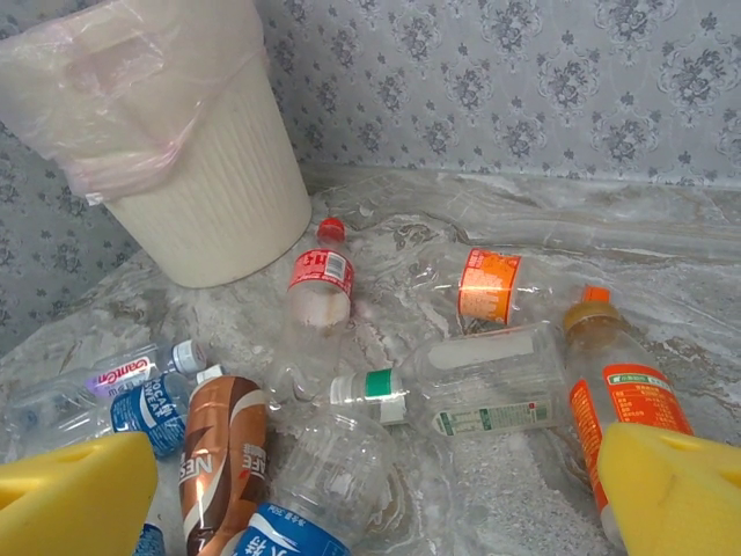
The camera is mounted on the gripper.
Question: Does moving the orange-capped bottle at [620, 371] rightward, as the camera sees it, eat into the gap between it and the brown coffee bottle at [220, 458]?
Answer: No

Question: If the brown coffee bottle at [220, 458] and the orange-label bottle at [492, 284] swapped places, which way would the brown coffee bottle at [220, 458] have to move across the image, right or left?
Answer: Right

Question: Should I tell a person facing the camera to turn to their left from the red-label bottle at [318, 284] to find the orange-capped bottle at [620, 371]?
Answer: Yes

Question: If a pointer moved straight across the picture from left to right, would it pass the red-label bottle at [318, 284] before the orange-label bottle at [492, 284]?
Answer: Yes

